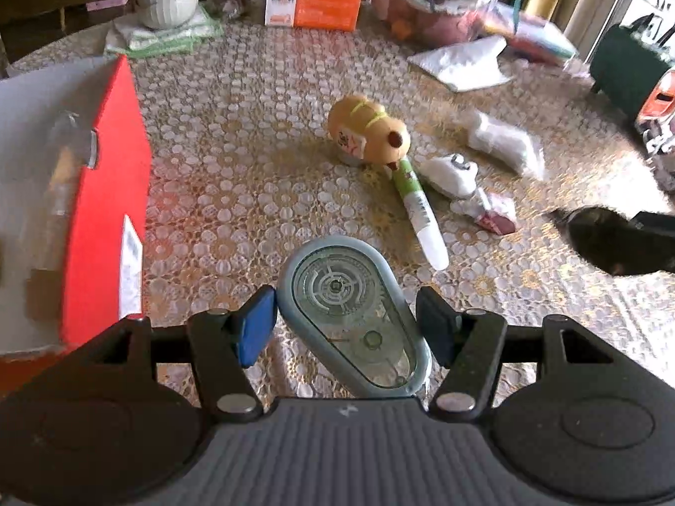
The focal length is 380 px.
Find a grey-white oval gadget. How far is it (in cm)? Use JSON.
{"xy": [340, 295], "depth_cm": 14.8}
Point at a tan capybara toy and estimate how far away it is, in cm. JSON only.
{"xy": [365, 133], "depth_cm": 28.3}
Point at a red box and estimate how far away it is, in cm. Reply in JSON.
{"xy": [110, 192], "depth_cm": 18.6}
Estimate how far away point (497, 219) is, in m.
0.298
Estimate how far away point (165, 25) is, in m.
0.420
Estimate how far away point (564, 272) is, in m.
0.296
